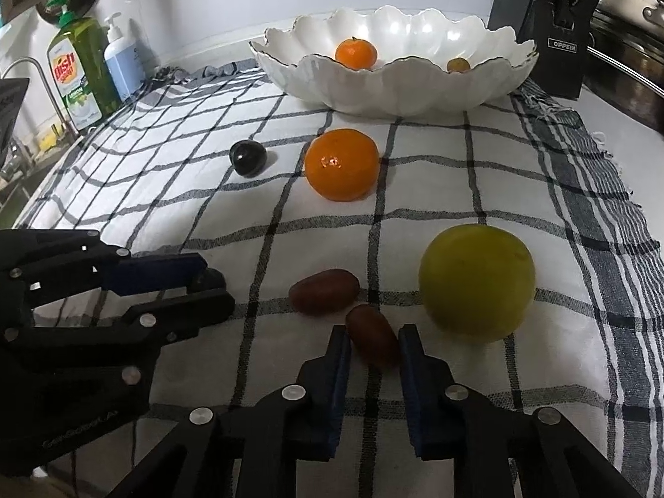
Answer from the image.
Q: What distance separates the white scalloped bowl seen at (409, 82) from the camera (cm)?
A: 18.0 centimetres.
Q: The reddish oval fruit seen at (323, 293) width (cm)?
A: 1.9 centimetres.
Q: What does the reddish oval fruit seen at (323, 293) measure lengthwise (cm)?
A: 3.2 centimetres.
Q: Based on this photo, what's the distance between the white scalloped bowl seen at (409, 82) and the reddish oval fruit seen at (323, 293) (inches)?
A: 5.7 inches.
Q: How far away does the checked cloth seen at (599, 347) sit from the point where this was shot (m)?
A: 0.118 metres.
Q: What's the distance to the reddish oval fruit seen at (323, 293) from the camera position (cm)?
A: 13.3 centimetres.
